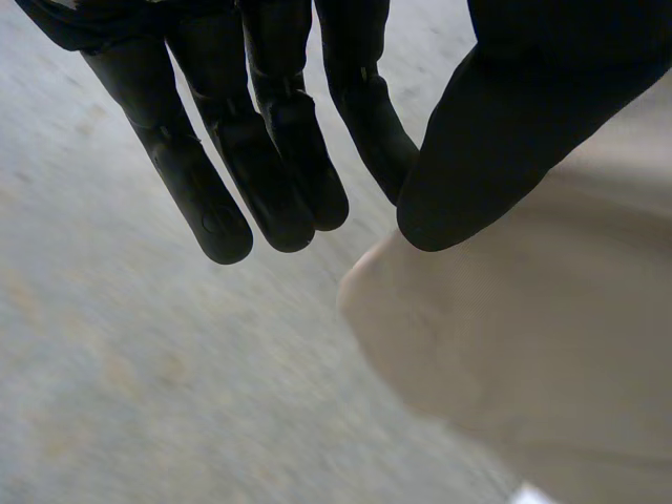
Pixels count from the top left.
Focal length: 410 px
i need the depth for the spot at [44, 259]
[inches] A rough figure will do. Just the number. 21
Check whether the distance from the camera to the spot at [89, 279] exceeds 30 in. Nope
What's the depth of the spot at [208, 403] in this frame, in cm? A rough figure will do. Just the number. 51
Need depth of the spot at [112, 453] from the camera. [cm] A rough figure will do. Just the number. 48
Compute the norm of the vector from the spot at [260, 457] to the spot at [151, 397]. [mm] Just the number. 152
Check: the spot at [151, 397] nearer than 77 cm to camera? Yep
